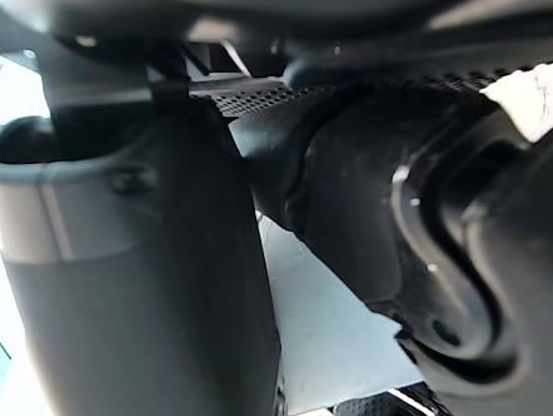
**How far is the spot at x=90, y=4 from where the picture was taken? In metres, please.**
0.049 metres

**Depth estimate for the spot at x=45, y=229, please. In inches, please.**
2.0 inches

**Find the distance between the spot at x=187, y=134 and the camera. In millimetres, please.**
56 millimetres

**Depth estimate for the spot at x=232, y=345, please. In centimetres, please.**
6.2 centimetres

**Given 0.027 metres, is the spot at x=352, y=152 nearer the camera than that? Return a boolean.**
false

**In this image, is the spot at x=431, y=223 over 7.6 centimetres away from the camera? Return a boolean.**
false

